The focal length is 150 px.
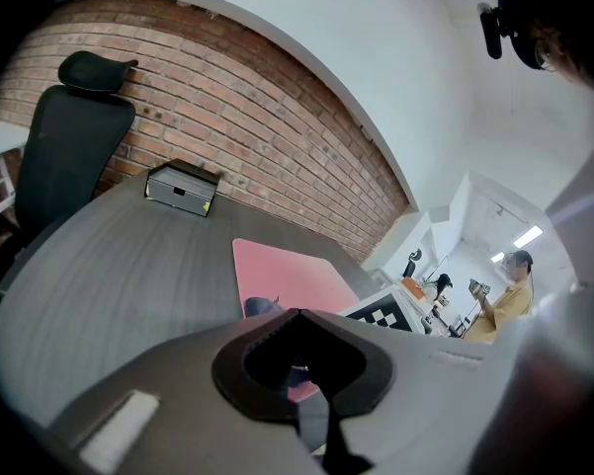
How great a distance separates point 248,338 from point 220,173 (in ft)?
2.251

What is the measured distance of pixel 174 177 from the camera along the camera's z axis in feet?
1.207

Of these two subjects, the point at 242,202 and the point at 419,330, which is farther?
the point at 242,202

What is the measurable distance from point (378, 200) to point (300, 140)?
0.785 metres

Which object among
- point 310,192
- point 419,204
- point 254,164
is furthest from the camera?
point 419,204

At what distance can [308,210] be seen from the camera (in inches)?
34.65

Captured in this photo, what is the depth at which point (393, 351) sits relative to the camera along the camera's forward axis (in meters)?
0.049

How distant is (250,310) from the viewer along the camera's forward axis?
223 millimetres

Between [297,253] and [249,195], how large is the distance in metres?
0.372

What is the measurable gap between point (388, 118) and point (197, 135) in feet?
2.918

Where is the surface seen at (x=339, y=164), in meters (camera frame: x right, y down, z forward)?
(0.240, -0.416, 0.780)

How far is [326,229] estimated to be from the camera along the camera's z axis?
1.027 metres

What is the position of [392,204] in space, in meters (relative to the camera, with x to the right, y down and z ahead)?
(0.860, -0.295, 1.190)

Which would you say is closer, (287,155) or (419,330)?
(419,330)

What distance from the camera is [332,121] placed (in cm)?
62.6

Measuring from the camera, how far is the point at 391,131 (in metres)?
0.617

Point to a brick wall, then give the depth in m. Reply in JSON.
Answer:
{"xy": [227, 127], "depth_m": 0.490}

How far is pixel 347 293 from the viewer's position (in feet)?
1.691
